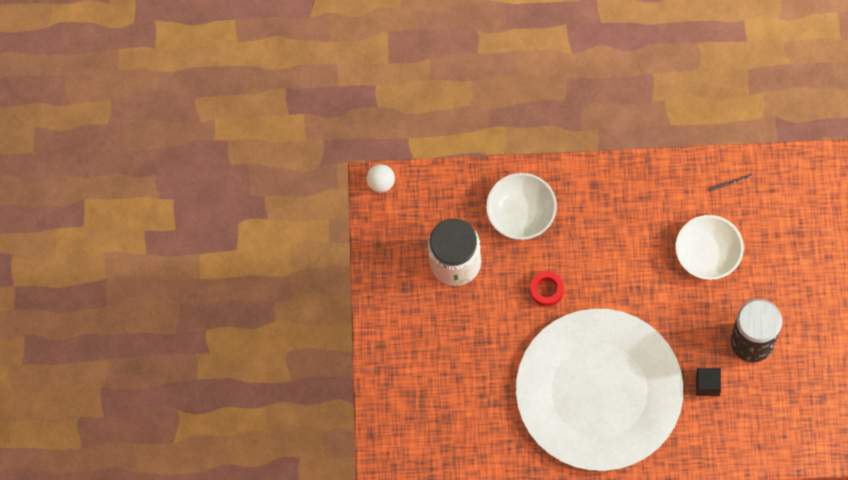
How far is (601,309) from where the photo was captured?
359.4 centimetres

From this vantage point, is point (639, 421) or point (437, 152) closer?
point (639, 421)

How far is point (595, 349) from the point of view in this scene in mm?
3586

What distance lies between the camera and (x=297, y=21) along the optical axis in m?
4.733

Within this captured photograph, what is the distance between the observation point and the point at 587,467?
352.0 centimetres

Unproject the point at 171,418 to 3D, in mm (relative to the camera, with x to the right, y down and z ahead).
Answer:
(-477, 337, 4493)

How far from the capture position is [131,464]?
14.663 feet

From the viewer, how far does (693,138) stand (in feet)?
15.155

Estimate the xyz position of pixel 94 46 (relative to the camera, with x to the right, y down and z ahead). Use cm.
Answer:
(-65.6, -38.6, 473.6)

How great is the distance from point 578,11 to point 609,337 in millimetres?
1276

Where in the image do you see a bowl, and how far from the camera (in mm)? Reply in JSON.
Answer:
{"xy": [521, 206], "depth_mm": 3661}

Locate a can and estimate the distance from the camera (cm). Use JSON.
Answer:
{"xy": [756, 330], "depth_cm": 346.2}

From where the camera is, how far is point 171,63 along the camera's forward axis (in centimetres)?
471.7

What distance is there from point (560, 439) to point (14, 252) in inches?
58.61

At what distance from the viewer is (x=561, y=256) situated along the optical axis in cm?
363.8

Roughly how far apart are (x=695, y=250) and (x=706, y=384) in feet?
0.726

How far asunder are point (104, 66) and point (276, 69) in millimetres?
343
